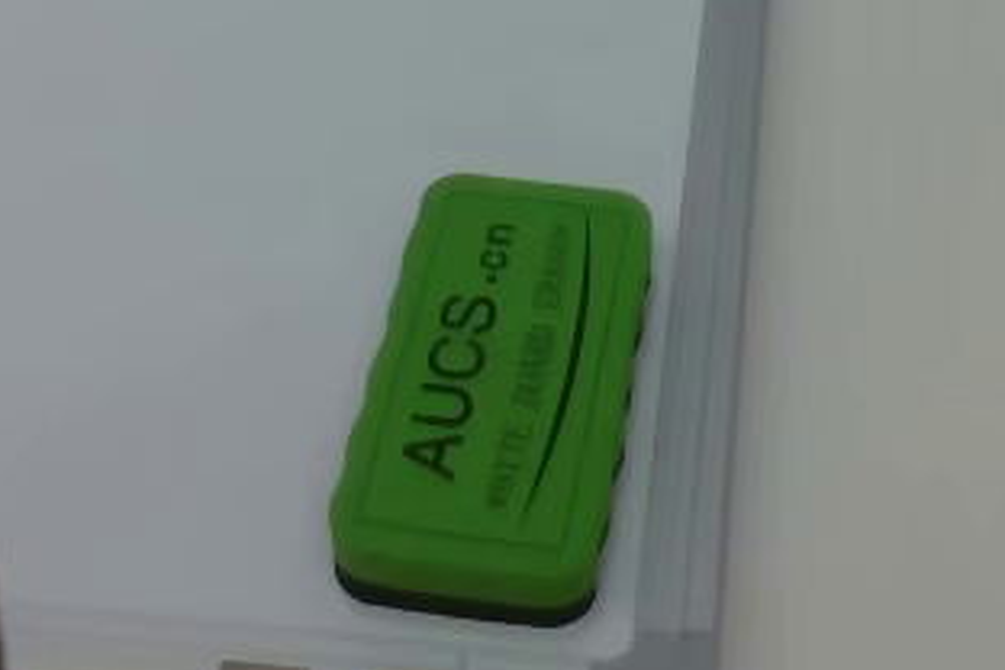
(1) Can the hand, opened 10 cm, get around the eraser located at (497, 397)? (Y/N)
Solution: Y
(2) What's the spatial distance between the eraser located at (497, 397) and the whiteboard located at (159, 140) (cm)? Answer in a sentence.
Solution: It's about 13.9 cm.
(3) When you look at this picture and think about how far things are from the camera, which would you say is nearer, the eraser located at (497, 397) or the whiteboard located at (159, 140)? Answer in a sentence.
Solution: It looks like the eraser is nearer.
